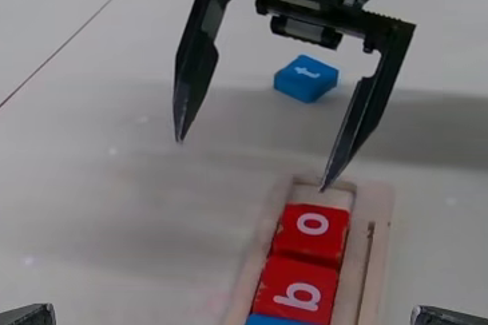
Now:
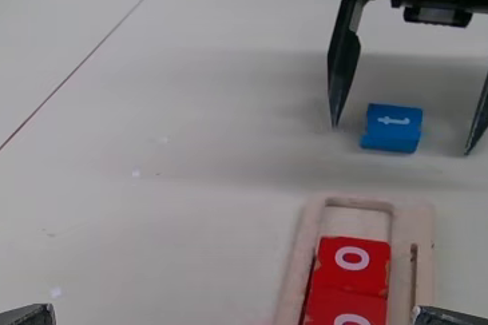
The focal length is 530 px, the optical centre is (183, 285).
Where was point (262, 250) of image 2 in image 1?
[226, 223]
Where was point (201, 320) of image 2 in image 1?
[163, 286]
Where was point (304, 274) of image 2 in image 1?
[265, 246]
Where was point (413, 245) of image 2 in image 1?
[371, 223]
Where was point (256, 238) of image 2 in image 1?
[221, 212]
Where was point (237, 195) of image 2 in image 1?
[207, 171]
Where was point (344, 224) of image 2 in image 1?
[308, 196]
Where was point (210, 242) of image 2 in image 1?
[178, 214]
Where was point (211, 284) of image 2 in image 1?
[176, 253]
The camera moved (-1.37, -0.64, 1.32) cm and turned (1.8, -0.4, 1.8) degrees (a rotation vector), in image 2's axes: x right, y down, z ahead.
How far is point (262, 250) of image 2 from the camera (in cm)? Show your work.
Match in image 1: (226, 223)
Lens distortion: small
Corrected for the turn = (226, 223) rotated by (-1.8, 0.4, -1.8) degrees = (228, 238)
Parallax in x = 228 − 262 = -34 px
Pixels from centre = 228 − 183 = 45 px
Depth = (focal length × move right − pixels from centre × move ahead) / parallax = (530 × (-1.37) − 45 × 1.32) / (-34) = (-726.1 − 59.4) / (-34) = -785.5 / (-34) = 23.1 cm
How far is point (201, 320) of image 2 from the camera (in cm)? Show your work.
Match in image 1: (163, 286)
Lens distortion: small
Corrected for the turn = (163, 286) rotated by (-1.8, 0.4, -1.8) degrees = (167, 303)
Parallax in x = 167 − 201 = -34 px
Pixels from centre = 167 − 183 = -16 px
Depth = (focal length × move right − pixels from centre × move ahead) / parallax = (530 × (-1.37) − (-16) × 1.32) / (-34) = (-726.1 − (-21.12)) / (-34) = -704.98 / (-34) = 20.7 cm
